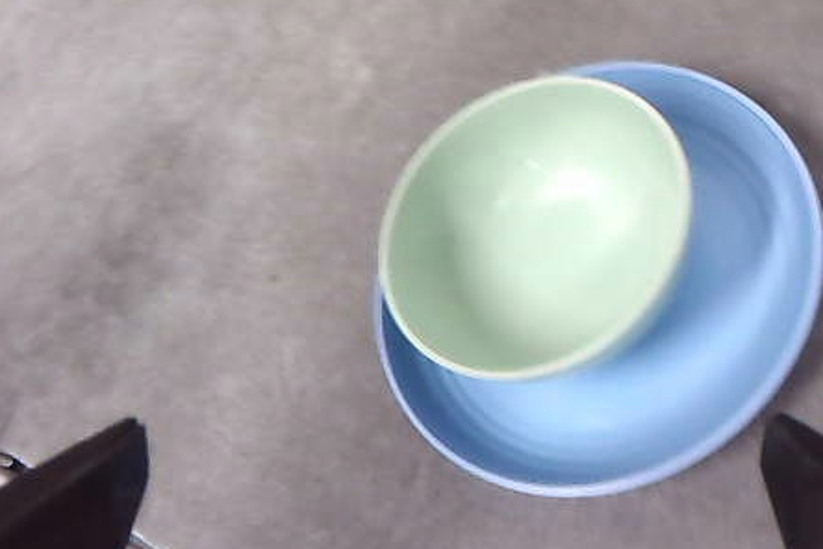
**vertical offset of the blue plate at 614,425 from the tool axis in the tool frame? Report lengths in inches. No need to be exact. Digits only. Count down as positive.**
+5

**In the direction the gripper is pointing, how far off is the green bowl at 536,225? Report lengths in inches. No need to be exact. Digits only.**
11

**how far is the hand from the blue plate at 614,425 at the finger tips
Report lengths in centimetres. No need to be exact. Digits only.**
23

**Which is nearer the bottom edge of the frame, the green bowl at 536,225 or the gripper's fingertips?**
the gripper's fingertips

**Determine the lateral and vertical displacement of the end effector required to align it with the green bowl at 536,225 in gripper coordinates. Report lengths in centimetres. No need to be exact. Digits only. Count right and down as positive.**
[+4, +6]

